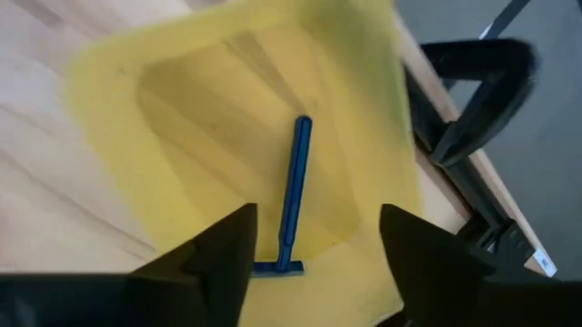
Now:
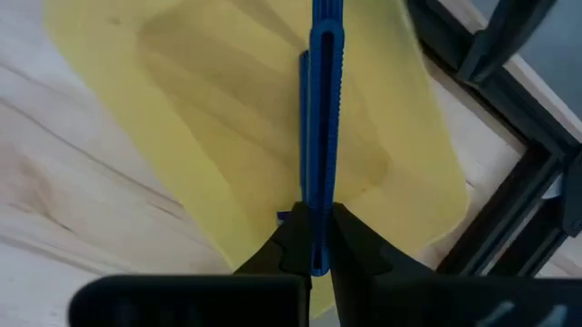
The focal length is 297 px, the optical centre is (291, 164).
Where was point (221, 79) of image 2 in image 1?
[217, 132]
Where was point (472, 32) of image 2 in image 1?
[445, 121]
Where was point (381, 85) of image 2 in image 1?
[365, 155]
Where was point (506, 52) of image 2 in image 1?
[472, 145]
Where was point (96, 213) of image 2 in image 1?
[55, 257]
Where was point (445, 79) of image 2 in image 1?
[417, 153]
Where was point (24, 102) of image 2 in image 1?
out of view
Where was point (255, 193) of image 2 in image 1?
hidden
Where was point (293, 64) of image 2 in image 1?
[289, 127]
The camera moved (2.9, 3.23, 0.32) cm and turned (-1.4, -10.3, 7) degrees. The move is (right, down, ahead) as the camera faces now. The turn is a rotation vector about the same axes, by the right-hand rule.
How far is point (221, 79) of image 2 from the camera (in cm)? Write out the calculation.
Same point in image 1: (217, 132)
Lens distortion: small
Corrected for the turn = (217, 132) rotated by (1.4, 10.3, -7) degrees = (268, 131)
Parallax in y = 131 - 79 = 52 px
Pixels from centre = 131 - 164 = -33 px
Depth = (focal length · move down - pixels from centre · move ahead) / parallax = (297 · 3.23 - (-33) · 0.32) / 52 = (959.31 - (-10.56)) / 52 = 969.87 / 52 = 18.7 cm
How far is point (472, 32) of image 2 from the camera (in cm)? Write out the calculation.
Same point in image 1: (445, 121)
Lens distortion: small
Corrected for the turn = (445, 121) rotated by (1.4, 10.3, -7) degrees = (513, 84)
Parallax in y = 84 - 32 = 52 px
Pixels from centre = 84 - 164 = -80 px
Depth = (focal length · move down - pixels from centre · move ahead) / parallax = (297 · 3.23 - (-80) · 0.32) / 52 = (959.31 - (-25.6)) / 52 = 984.91 / 52 = 18.9 cm
